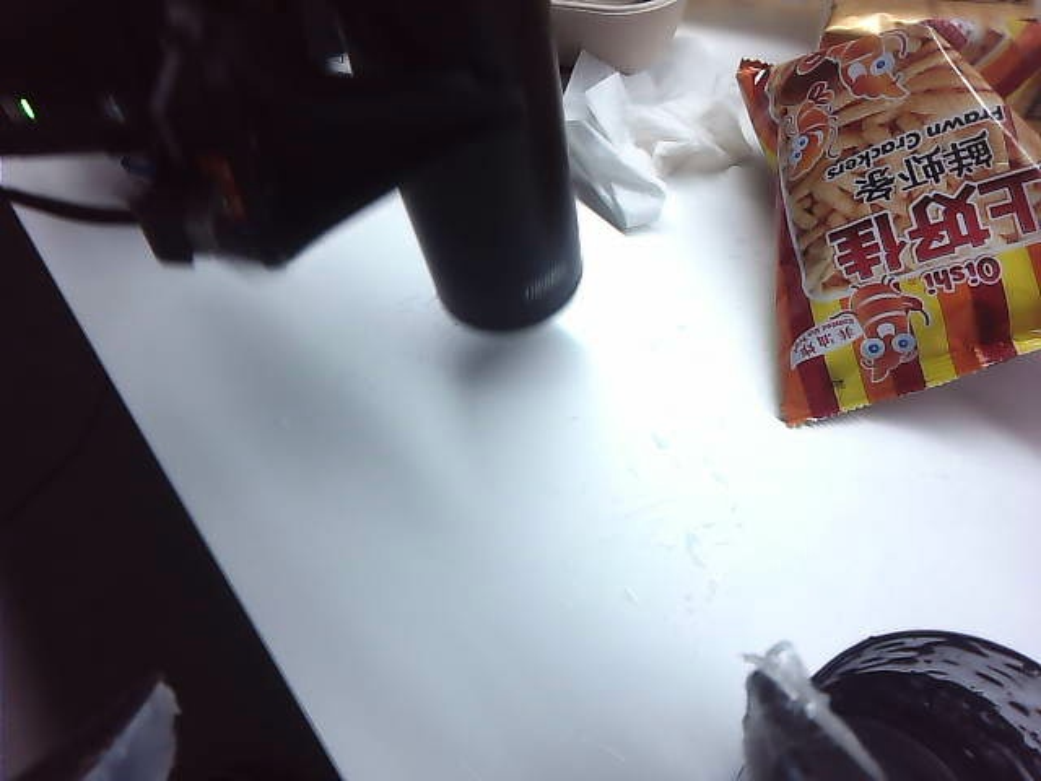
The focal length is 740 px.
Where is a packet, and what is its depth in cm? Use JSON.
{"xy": [908, 174], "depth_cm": 29.2}
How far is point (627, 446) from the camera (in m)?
0.311
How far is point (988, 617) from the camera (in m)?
0.259
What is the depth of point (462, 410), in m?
0.330
